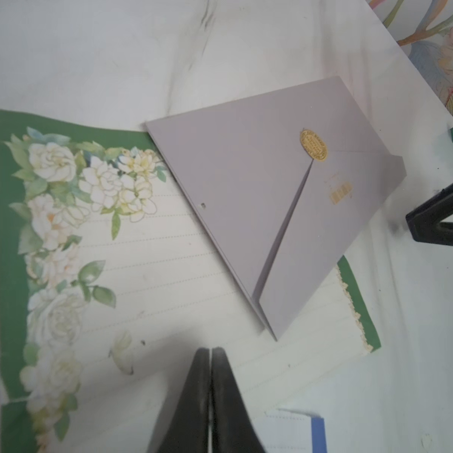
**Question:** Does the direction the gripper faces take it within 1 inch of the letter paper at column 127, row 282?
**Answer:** no

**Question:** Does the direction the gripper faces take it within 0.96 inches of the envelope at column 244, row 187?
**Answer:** no

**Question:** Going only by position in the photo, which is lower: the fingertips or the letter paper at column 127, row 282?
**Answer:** the fingertips

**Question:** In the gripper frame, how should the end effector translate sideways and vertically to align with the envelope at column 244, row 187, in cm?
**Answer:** 1.8 to the right / 4.0 up

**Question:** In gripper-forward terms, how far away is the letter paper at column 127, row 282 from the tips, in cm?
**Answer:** 1.4

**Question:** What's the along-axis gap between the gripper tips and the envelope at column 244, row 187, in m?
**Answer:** 0.070

